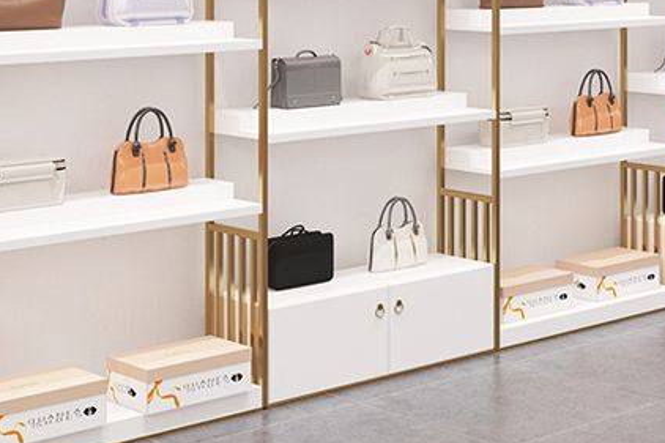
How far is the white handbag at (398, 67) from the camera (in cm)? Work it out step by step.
Endpoints: (361, 64), (436, 64)
Real size ~ 28.4 cm
Apparent size = 436 - 361 = 75 px
Focal length ~ 1570 px
Depth = focal length * real size / apparent size = 1570 * 28.4 / 75 = 594.5 cm
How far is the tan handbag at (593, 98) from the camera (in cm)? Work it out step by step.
Endpoints: (595, 68), (595, 136)
Real size ~ 29.4 cm
Apparent size = 136 - 68 = 68 px
Depth = focal length * real size / apparent size = 1570 * 29.4 / 68 = 678.8 cm
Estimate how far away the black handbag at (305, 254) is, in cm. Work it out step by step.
Endpoints: (267, 258), (334, 258)
Real size ~ 24.1 cm
Apparent size = 334 - 267 = 67 px
Depth = focal length * real size / apparent size = 1570 * 24.1 / 67 = 564.7 cm
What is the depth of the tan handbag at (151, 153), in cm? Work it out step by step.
Endpoints: (149, 106), (149, 193)
Real size ~ 28.8 cm
Apparent size = 193 - 106 = 87 px
Depth = focal length * real size / apparent size = 1570 * 28.8 / 87 = 519.7 cm
